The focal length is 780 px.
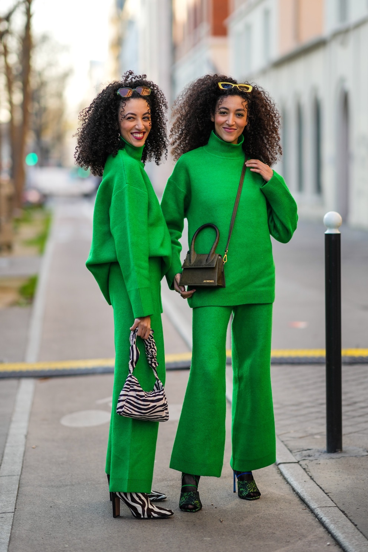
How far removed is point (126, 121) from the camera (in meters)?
3.55

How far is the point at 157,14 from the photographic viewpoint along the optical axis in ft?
184

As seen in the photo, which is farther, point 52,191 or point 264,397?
point 52,191

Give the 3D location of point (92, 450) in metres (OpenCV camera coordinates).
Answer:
(-0.54, 1.04, 4.67)

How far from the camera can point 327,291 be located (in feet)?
14.2

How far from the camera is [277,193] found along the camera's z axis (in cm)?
368

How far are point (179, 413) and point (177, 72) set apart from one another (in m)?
49.4

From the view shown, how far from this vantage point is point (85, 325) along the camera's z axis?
352 inches

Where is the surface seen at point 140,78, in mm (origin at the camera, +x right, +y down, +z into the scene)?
(-208, -935, 3715)

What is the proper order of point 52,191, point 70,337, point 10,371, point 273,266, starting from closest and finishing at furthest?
1. point 273,266
2. point 10,371
3. point 70,337
4. point 52,191

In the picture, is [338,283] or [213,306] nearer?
[213,306]

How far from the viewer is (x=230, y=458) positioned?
14.2 ft

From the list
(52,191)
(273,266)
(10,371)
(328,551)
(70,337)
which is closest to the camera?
(328,551)

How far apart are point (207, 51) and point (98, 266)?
3877 centimetres

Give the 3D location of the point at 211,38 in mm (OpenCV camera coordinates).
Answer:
(1382, -12046, 39719)

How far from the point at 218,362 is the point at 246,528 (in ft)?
2.44

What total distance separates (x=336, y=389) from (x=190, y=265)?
4.15 ft

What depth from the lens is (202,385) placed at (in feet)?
11.8

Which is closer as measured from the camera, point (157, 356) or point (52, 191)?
point (157, 356)

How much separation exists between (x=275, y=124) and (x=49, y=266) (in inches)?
437

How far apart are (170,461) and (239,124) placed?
5.31ft

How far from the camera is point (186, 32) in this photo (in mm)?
48250

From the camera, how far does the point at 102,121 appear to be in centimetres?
356
